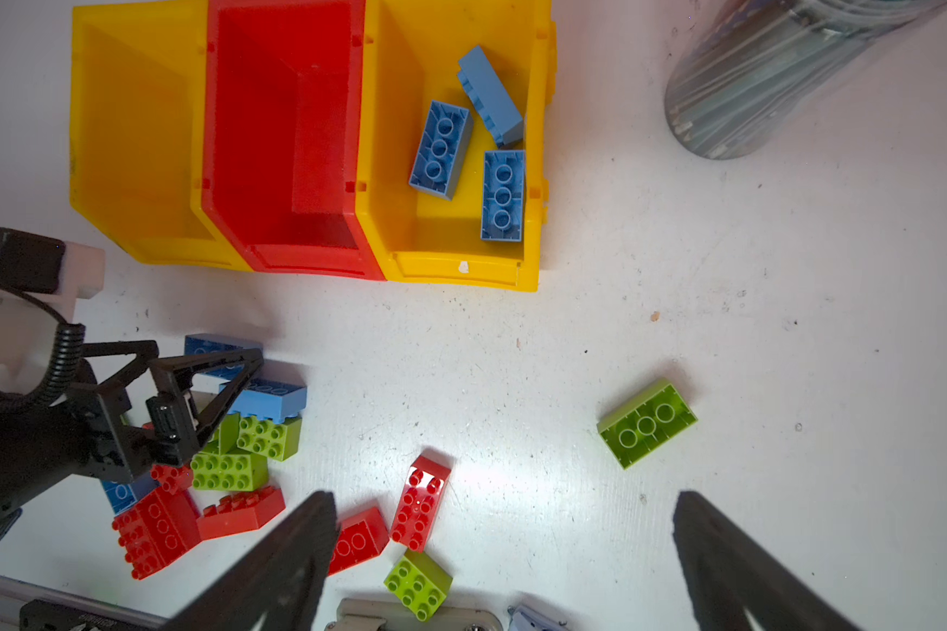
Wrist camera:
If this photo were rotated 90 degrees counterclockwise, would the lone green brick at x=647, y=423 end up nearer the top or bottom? top
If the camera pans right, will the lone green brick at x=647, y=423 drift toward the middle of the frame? yes
